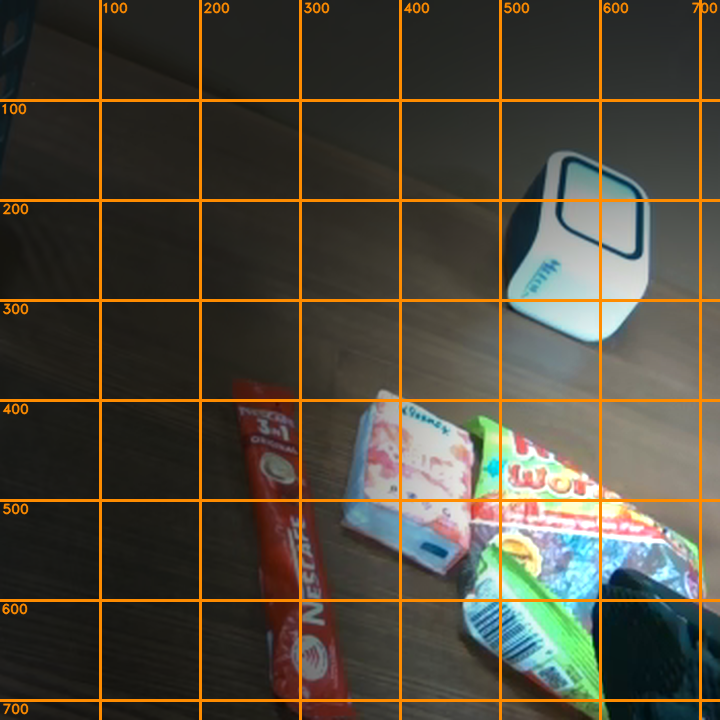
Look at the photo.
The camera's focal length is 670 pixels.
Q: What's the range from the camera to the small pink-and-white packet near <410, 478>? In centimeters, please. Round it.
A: About 29 cm.
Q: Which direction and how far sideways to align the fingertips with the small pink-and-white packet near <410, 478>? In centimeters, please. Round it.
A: 6 cm right.
